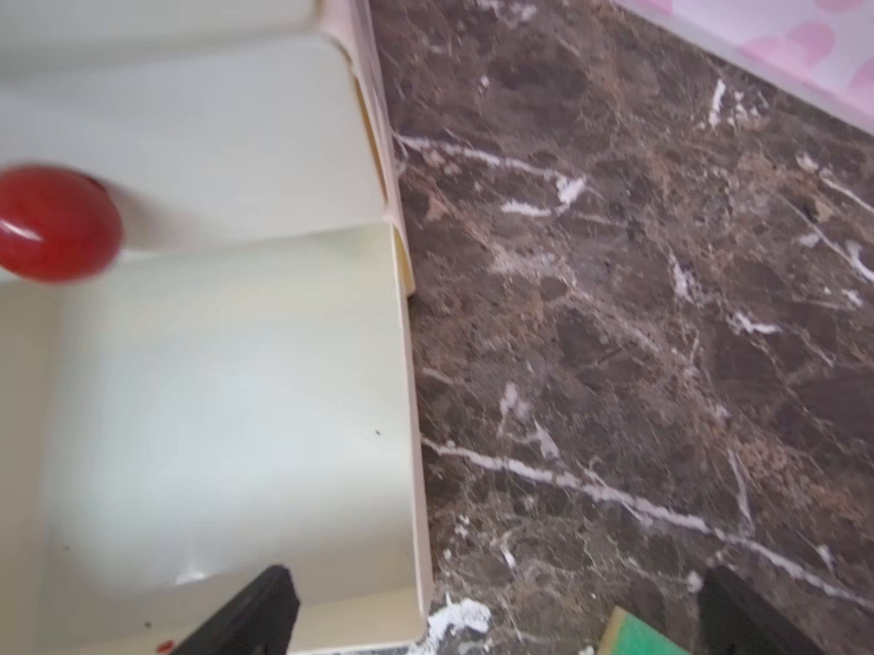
(1) move needed by the fingertips to reach the red knob, gripper frame
I need it in inches.
Solution: left: 4.6 inches; up: 2.6 inches; forward: 1.8 inches
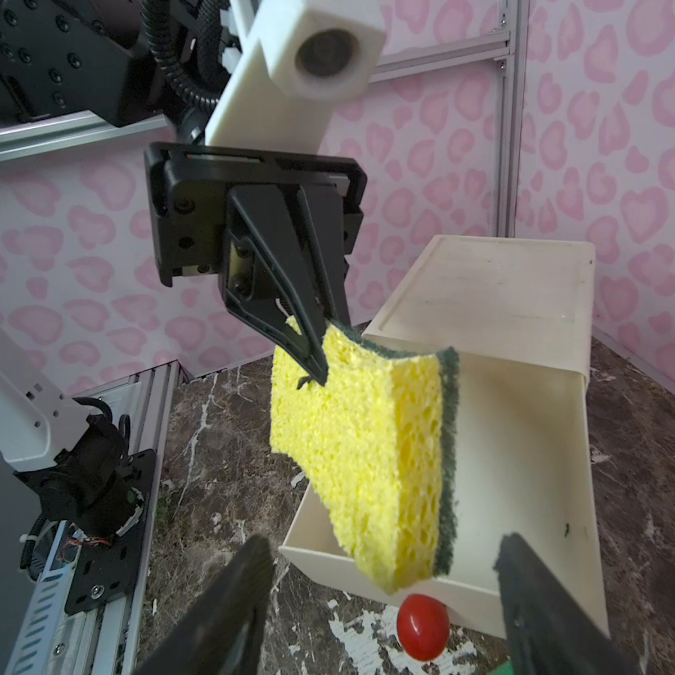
(2) move needed by the fingertips to reach the sponge, gripper frame
I need it in inches.
Solution: left: 0.2 inches; up: 0.5 inches; forward: 1.2 inches
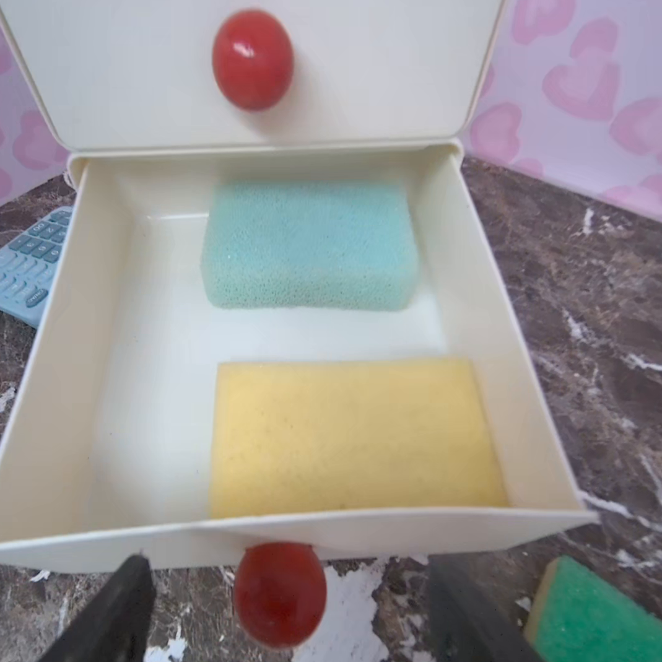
(3) move needed by the fingertips to reach the green sponge near column 618, row 657, gripper frame
I need it in inches.
Solution: right: 5.7 inches; down: 4.3 inches; forward: 1.7 inches
